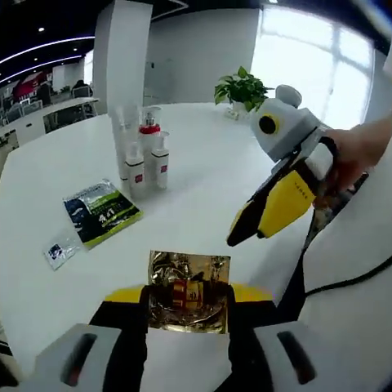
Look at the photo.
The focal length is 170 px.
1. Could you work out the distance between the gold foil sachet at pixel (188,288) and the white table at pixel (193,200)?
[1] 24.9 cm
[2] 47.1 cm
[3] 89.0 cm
[1] 24.9 cm
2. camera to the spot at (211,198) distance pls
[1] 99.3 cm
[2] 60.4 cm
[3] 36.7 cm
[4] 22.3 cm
[3] 36.7 cm
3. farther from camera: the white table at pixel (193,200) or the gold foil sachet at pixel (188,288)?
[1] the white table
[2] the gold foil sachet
[1] the white table
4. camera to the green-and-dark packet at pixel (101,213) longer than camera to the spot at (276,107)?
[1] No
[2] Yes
[2] Yes
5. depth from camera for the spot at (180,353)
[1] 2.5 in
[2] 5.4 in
[2] 5.4 in
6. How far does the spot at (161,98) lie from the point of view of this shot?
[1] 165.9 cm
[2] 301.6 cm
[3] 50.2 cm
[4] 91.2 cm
[2] 301.6 cm
